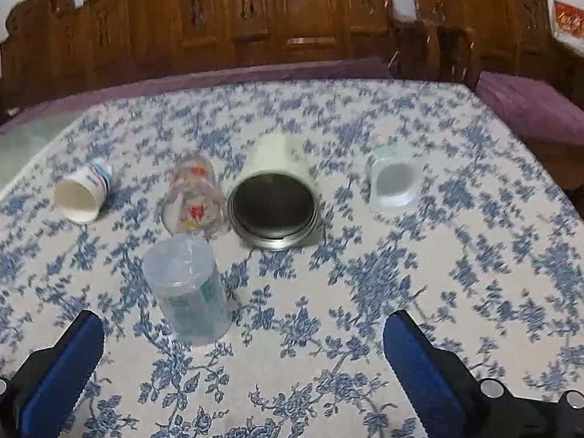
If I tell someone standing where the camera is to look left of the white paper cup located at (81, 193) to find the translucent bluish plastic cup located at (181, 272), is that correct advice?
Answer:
no
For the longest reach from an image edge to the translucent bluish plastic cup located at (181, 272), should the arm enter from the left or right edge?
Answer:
right
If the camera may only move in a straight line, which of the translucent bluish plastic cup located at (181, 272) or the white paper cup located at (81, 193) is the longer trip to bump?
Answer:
the white paper cup
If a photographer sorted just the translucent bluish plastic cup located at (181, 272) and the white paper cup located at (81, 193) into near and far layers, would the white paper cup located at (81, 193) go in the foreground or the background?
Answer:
the background
